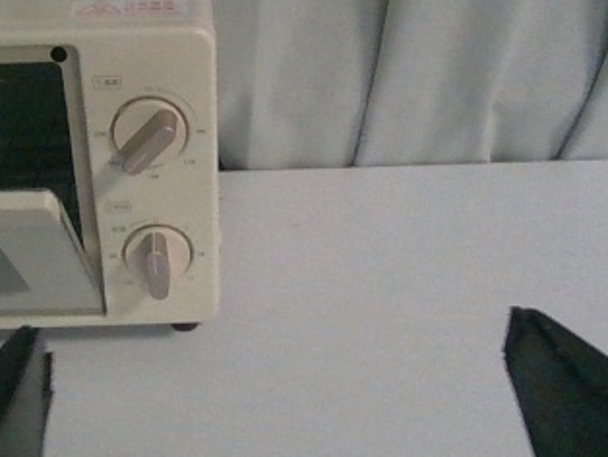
deeper of the spot at (521, 167) and the spot at (525, 10): The spot at (521, 167).
the spot at (535, 250) depth (from camera): 56.8 cm.
estimated depth of the spot at (256, 97): 57.6 cm.
depth reading for the spot at (564, 90): 62.1 cm.
the spot at (210, 115) camera range: 35.4 cm.
camera depth of the spot at (392, 374): 46.1 cm.
est. distance the spot at (392, 374) to the spot at (210, 115): 19.5 cm.
